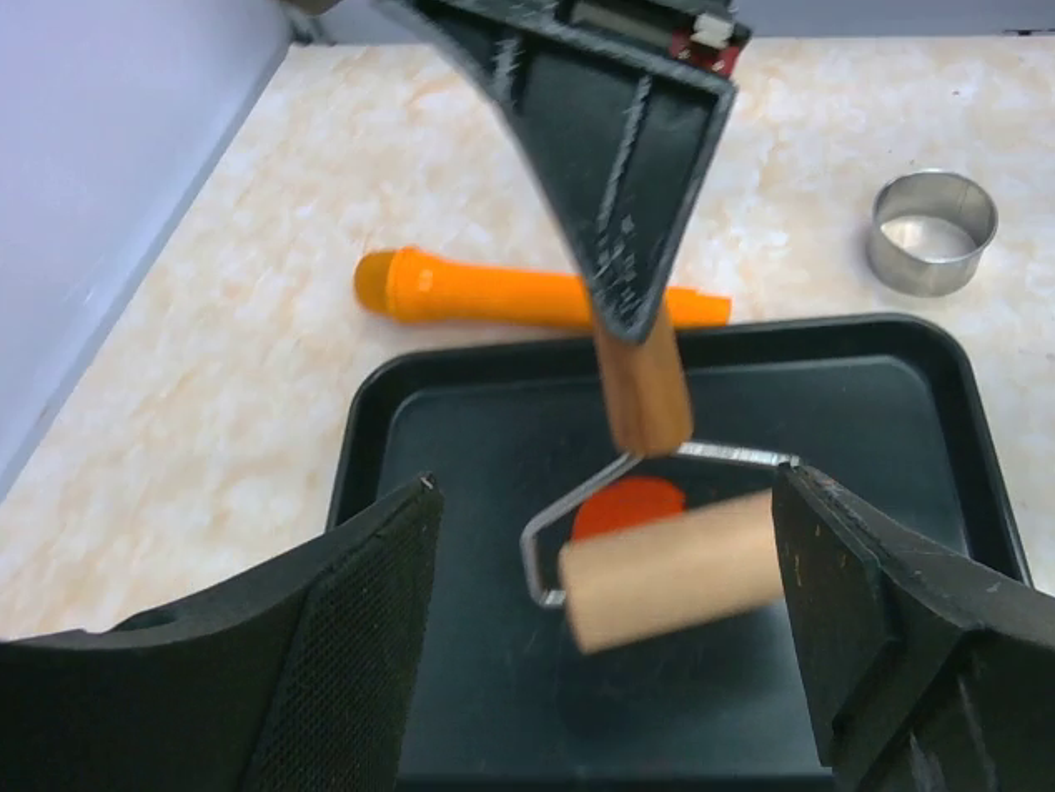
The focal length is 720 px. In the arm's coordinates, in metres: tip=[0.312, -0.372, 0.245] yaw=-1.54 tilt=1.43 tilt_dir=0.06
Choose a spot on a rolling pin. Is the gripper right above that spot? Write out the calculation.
Rolling pin: pixel (671, 574)
Going straight down, the gripper lands at: (706, 686)
Error right in the picture: about -0.002 m
Error up in the picture: about 0.020 m
Picture right, in the arm's axes = (cos(yaw), sin(yaw)) = (cos(-1.54), sin(-1.54)) = (0.031, -1.000)
Picture up, in the arm's axes = (-sin(yaw), cos(yaw)) = (1.000, 0.031)
Move = error right * picture right + error up * picture up = -0.002 * (0.031, -1.000) + 0.020 * (1.000, 0.031) = (0.020, 0.003) m
New position = tip + move = (0.312, -0.372) + (0.020, 0.003) = (0.332, -0.369) m
Length of the move = sqrt(0.020^2 + 0.003^2) = 0.02022 m
Lined up (within 0.02 m)? 0.02022 >= 0.02, so no
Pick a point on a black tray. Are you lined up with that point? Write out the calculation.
Black tray: pixel (671, 712)
Going straight down, the gripper lands at: (706, 686)
Error right in the picture: about -0.016 m
Error up in the picture: about -0.011 m
Picture right, in the arm's axes = (cos(yaw), sin(yaw)) = (cos(-1.54), sin(-1.54)) = (0.031, -1.000)
Picture up, in the arm's axes = (-sin(yaw), cos(yaw)) = (1.000, 0.031)
Move = error right * picture right + error up * picture up = -0.016 * (0.031, -1.000) + (-0.011) * (1.000, 0.031) = (-0.011, 0.016) m
New position = tip + move = (0.312, -0.372) + (-0.011, 0.016) = (0.301, -0.356) m
Length of the move = sqrt((-0.011)^2 + 0.016^2) = 0.019 m
Lined up (within 0.02 m)? 0.019 < 0.02, so yes
